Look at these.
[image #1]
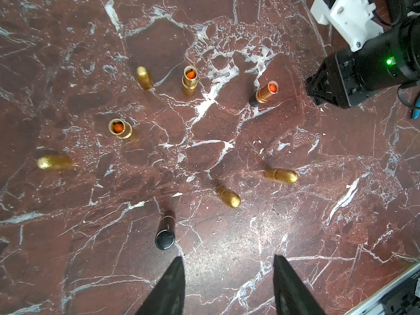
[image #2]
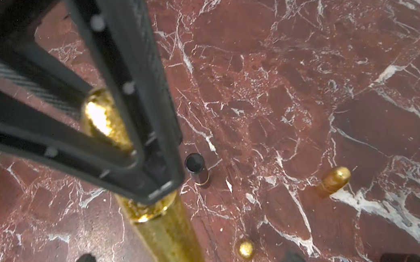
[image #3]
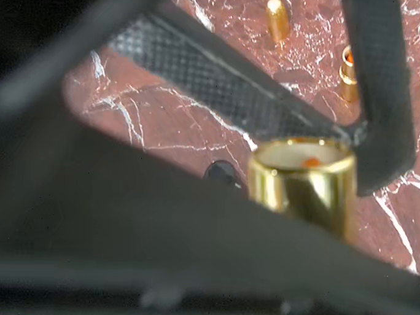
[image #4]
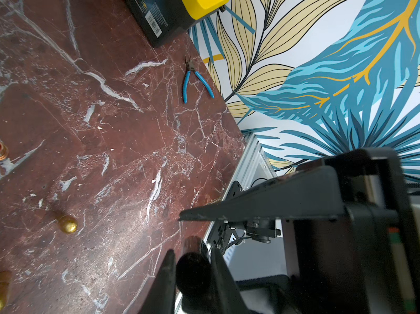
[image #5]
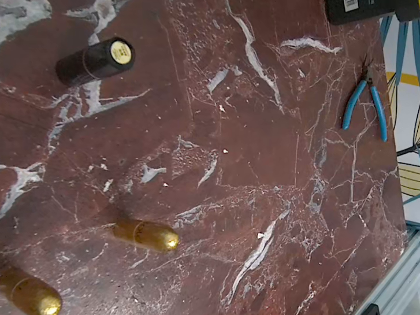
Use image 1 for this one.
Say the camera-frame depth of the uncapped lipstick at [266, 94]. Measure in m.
0.251
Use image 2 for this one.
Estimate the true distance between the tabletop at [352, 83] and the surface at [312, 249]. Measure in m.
0.200
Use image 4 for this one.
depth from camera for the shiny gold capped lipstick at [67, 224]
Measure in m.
0.193
